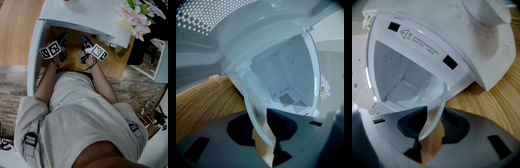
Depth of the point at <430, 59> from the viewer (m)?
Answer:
Approx. 0.065 m.
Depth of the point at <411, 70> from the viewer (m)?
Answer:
Approx. 0.326 m.
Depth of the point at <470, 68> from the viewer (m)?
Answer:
Approx. 0.072 m.
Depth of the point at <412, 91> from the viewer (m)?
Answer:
Approx. 0.354 m.
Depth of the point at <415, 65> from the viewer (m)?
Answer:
Approx. 0.307 m.
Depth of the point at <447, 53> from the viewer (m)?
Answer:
Approx. 0.060 m.
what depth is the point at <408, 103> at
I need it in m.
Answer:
Approx. 0.275 m.
